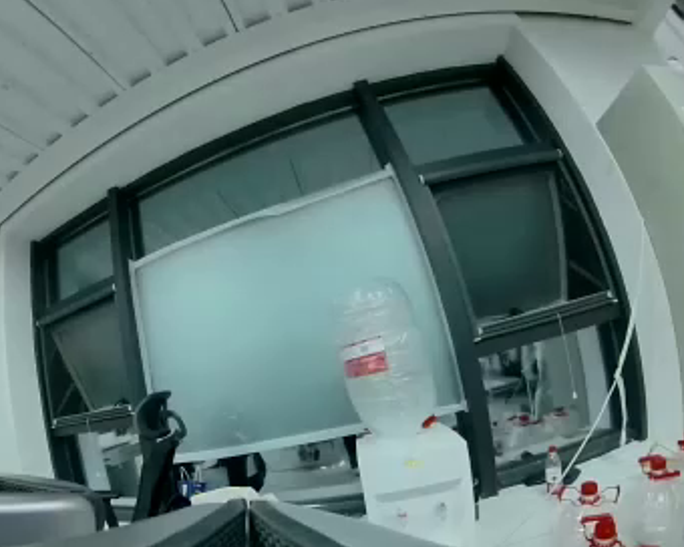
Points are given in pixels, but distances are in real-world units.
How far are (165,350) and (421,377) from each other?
1332 mm

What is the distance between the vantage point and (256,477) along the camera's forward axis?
161.2cm

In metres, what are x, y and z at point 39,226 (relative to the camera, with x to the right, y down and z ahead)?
(-2.135, -0.512, 1.585)

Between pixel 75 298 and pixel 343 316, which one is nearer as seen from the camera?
pixel 343 316

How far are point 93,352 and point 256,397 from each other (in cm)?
118.6

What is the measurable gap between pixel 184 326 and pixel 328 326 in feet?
2.56

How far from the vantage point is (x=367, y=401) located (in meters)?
0.82

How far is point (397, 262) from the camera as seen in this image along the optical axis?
1514 millimetres

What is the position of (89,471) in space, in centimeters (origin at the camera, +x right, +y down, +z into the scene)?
(-172.8, 133.8, 132.6)

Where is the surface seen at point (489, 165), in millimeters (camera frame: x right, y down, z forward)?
(727, -536, 1536)

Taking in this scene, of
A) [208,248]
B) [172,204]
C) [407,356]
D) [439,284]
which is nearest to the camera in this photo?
[407,356]

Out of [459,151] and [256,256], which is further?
[459,151]

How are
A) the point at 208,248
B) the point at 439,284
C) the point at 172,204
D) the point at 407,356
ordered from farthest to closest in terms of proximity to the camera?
the point at 172,204
the point at 208,248
the point at 439,284
the point at 407,356

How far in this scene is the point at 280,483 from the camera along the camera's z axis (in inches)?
62.51

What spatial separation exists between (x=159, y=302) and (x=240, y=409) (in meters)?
0.77

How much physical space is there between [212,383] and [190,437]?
341mm

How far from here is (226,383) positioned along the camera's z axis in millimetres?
1379

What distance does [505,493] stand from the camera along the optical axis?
1.12 m

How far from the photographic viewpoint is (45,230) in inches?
64.82

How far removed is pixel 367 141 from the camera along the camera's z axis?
179.7cm

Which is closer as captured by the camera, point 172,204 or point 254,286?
point 254,286

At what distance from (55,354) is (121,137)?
1.55m

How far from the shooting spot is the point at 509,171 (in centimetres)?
158.6
